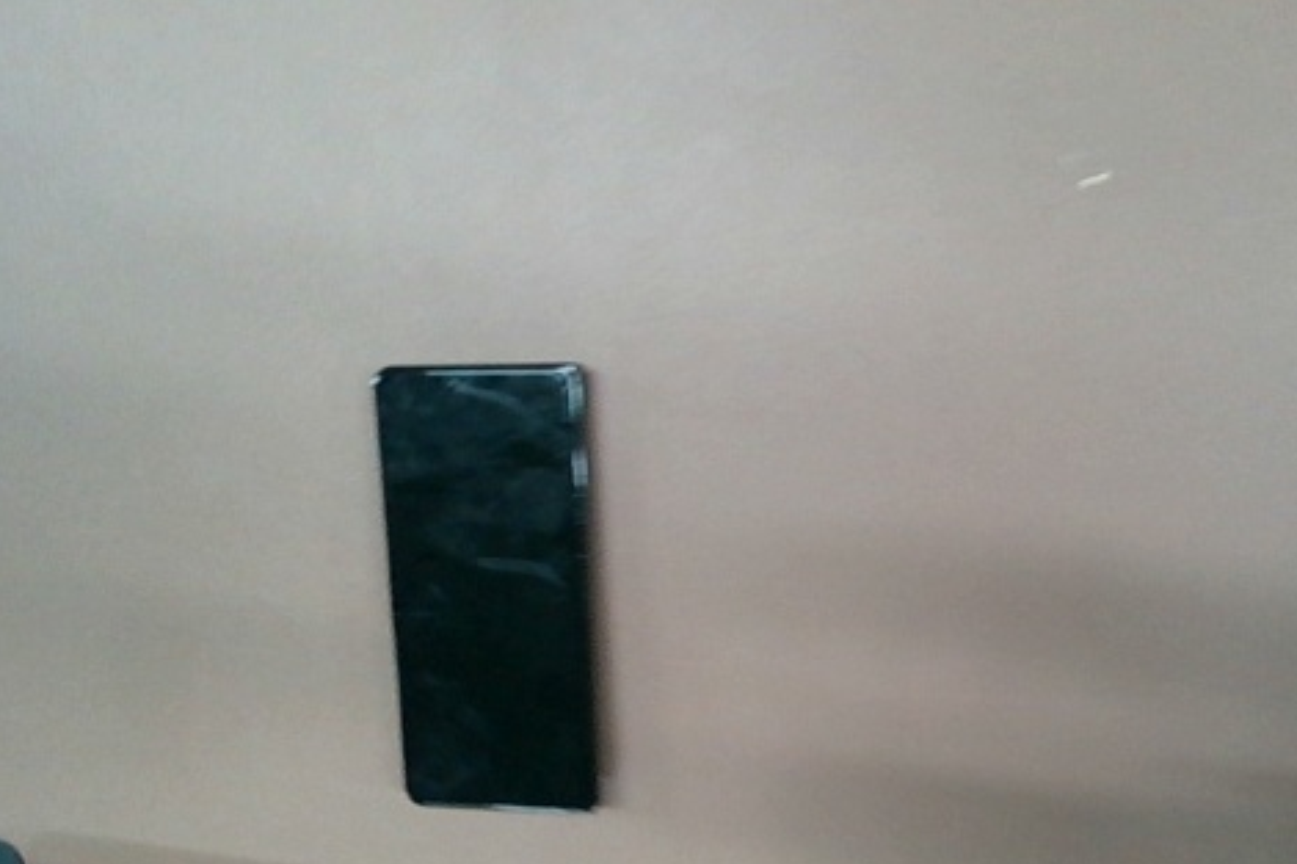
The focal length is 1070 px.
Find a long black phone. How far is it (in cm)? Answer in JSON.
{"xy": [484, 440], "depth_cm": 36.7}
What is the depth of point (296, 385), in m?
0.372
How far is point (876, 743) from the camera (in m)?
0.381
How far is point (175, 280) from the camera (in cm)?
36.8
